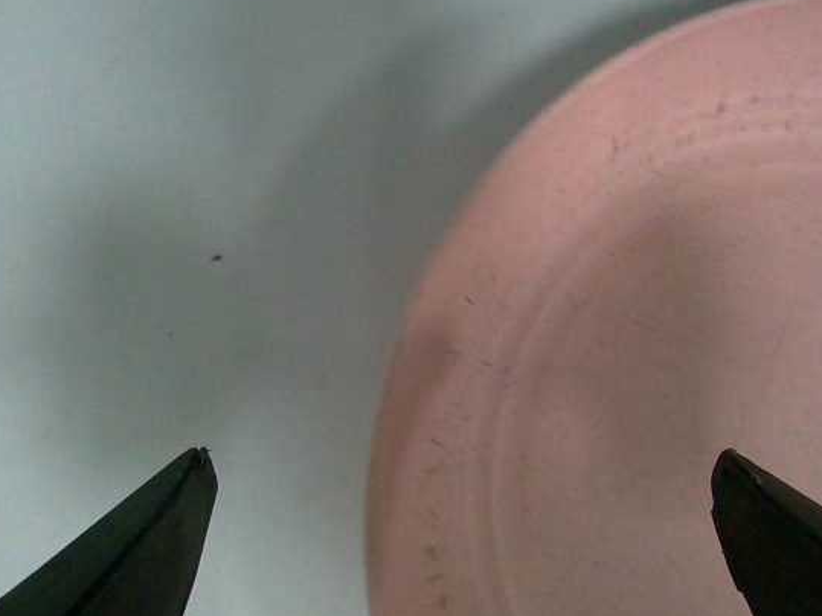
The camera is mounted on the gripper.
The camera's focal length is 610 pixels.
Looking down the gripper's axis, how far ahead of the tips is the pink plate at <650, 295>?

1.9 in.

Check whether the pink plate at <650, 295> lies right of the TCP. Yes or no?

Yes.

